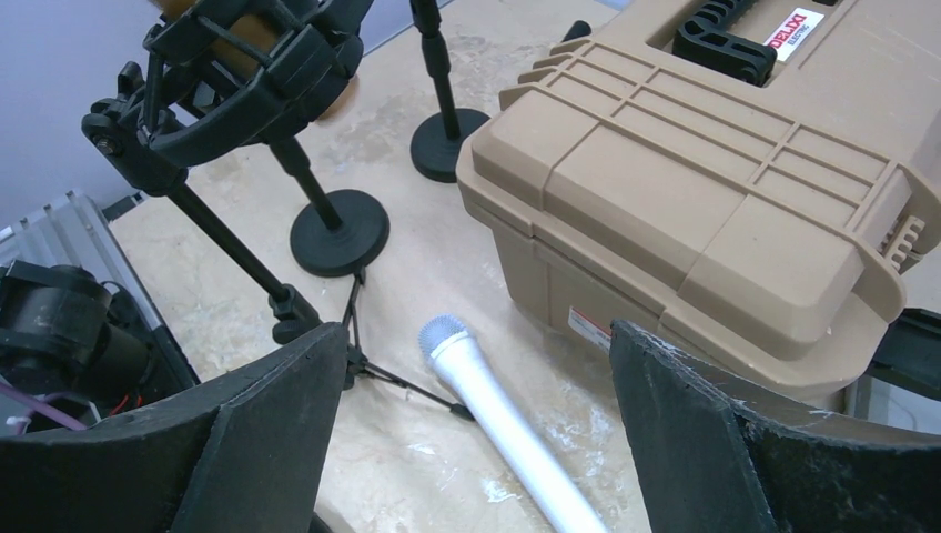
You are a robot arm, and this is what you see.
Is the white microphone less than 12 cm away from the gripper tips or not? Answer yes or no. no
